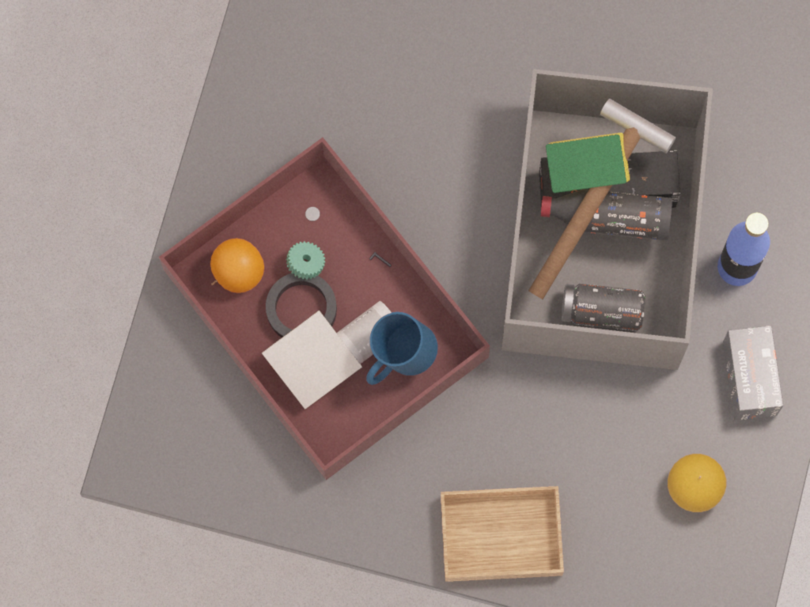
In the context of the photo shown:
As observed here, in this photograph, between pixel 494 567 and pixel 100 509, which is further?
pixel 100 509

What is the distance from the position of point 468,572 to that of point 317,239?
1.793ft

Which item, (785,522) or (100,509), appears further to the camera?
(100,509)

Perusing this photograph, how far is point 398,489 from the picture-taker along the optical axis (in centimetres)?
371.5

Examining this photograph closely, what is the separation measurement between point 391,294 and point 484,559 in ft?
1.37

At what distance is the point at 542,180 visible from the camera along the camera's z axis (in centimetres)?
375.6

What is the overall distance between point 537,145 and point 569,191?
12.8 centimetres

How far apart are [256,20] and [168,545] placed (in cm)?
115.0

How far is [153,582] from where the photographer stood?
460.5 centimetres

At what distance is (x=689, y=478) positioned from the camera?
3638mm

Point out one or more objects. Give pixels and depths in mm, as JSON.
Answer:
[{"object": "jar", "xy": [603, 307], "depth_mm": 3715}, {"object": "bottle", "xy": [744, 250], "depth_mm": 3633}]

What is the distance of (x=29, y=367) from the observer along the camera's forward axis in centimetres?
470.5

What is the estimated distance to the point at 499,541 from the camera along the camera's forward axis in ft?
12.11

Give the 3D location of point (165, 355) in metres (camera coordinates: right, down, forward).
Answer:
(-0.352, 0.076, 3.768)

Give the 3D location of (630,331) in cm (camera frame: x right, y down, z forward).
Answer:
(33.1, 4.1, 376.7)

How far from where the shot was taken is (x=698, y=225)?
363.2 centimetres

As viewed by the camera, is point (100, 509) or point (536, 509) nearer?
point (536, 509)

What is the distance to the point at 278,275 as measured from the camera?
12.444ft
